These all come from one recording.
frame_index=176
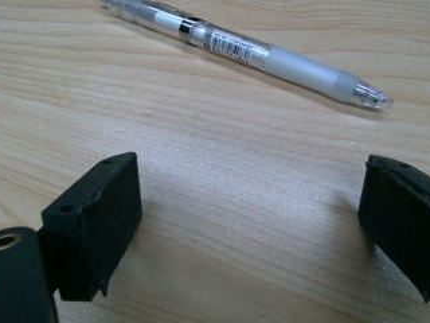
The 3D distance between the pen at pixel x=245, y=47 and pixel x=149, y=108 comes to 49 mm.
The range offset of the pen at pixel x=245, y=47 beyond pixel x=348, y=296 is 36 mm.
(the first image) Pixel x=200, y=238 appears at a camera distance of 99 mm.
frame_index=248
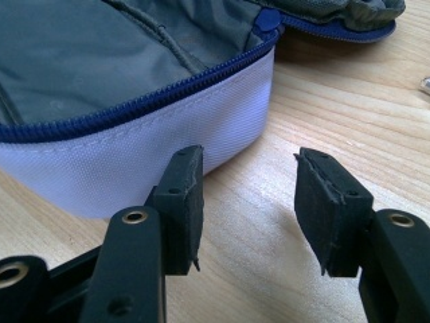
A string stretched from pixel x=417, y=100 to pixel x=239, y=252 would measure 117 mm.
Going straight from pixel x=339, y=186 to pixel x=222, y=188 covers 59 mm.
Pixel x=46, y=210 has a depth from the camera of 123 mm.
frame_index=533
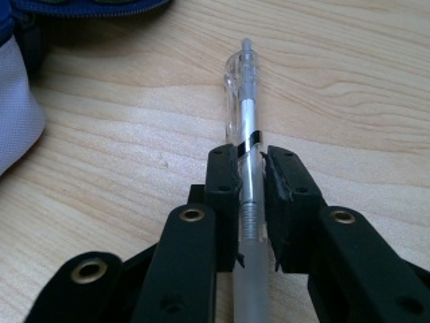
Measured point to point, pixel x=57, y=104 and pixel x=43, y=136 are 17 mm apart.
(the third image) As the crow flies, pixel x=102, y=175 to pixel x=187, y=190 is 35 mm.
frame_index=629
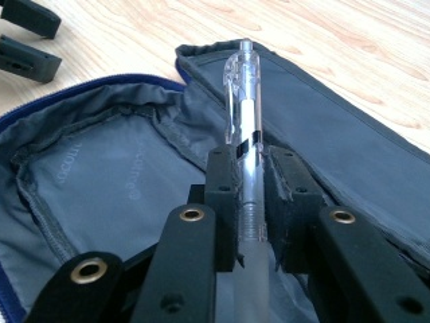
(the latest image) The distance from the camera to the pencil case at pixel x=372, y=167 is 160 mm.
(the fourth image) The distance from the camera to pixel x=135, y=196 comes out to 170 mm.
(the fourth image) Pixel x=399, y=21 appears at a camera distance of 292 mm.
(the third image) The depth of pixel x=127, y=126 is 131 mm.
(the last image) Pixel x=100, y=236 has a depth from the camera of 155 mm.
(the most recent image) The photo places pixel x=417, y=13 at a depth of 301 mm.
